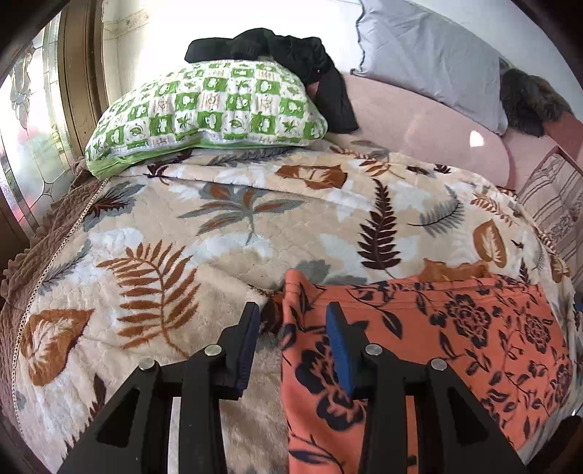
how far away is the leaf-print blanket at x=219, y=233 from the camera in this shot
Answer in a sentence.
The leaf-print blanket at x=219, y=233 appears at a camera distance of 10.7 in.
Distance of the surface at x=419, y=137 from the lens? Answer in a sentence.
The estimated depth of the surface at x=419, y=137 from the camera is 18.0 in.
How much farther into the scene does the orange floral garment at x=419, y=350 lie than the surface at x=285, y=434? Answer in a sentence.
The depth of the orange floral garment at x=419, y=350 exceeds that of the surface at x=285, y=434 by 1.4 in.
